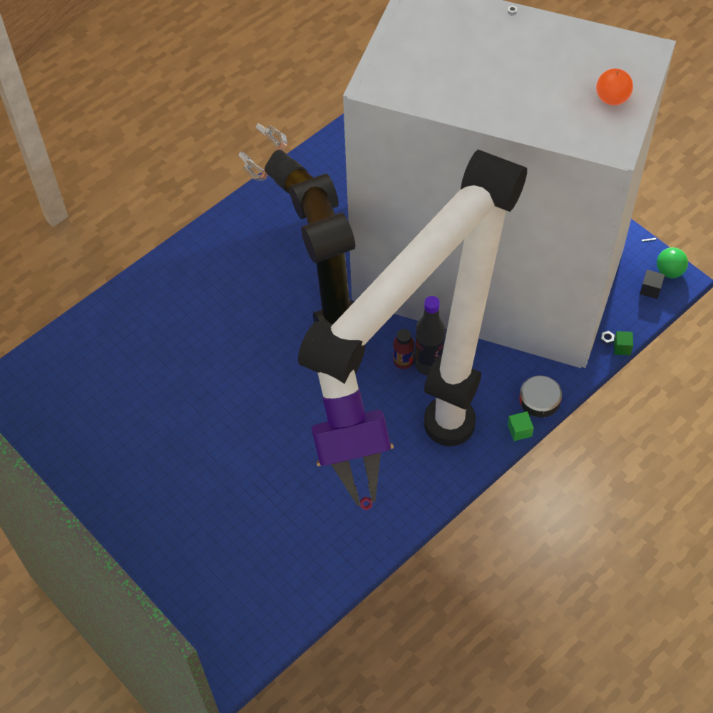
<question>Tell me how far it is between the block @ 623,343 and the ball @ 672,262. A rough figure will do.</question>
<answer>0.2 m</answer>
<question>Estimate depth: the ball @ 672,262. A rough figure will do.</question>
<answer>2.8 m</answer>
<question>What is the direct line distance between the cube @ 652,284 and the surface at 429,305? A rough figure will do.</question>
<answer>0.6 m</answer>
